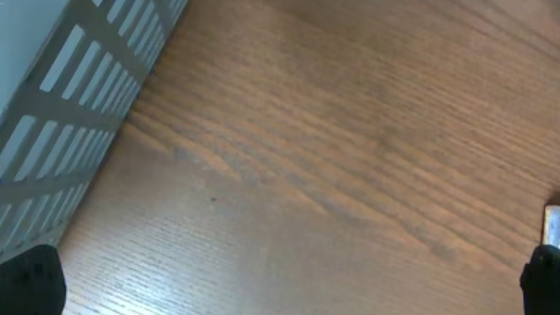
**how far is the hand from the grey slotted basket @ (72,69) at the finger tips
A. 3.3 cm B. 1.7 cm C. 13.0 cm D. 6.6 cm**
C.

